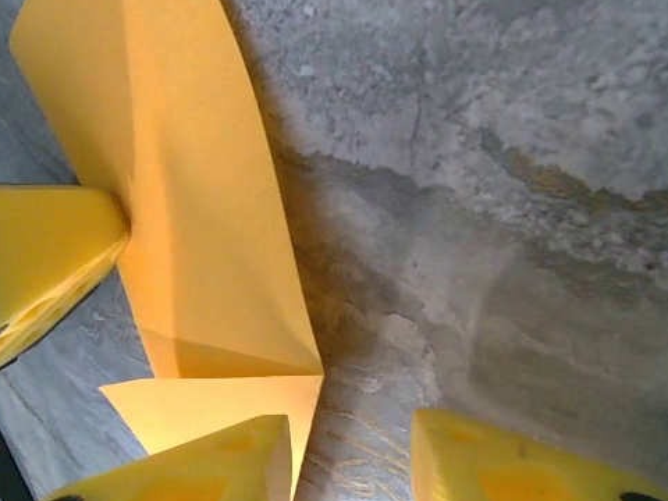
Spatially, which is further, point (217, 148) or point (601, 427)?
point (217, 148)

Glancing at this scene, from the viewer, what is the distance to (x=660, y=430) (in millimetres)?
69

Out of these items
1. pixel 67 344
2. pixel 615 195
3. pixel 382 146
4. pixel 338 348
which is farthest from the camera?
pixel 67 344

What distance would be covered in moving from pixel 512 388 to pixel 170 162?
8.7 cm

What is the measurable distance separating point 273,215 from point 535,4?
6.2 centimetres

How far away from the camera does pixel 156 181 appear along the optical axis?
13.1 centimetres

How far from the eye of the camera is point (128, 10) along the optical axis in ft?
0.373

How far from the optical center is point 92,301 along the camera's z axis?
0.654 feet

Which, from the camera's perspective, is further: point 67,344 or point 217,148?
point 67,344

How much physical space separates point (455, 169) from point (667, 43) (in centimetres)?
3.0

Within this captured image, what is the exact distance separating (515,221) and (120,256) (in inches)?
4.92

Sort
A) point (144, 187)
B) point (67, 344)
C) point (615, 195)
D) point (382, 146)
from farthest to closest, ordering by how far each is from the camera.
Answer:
point (67, 344)
point (144, 187)
point (382, 146)
point (615, 195)

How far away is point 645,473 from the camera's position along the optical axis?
0.073m

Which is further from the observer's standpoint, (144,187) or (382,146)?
(144,187)

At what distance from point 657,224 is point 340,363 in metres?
0.067

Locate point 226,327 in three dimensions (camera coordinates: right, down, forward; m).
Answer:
(-0.026, 0.019, 0.134)

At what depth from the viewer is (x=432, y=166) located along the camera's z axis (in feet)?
0.258

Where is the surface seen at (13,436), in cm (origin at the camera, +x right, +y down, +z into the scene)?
(-25.9, 15.0, 44.6)

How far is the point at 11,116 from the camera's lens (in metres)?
0.189

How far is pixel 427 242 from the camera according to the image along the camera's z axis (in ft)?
0.276

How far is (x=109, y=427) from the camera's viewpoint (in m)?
0.244

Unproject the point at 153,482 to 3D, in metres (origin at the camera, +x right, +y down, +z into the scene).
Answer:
(-0.023, 0.030, 0.072)

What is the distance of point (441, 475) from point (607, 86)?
5.1 cm
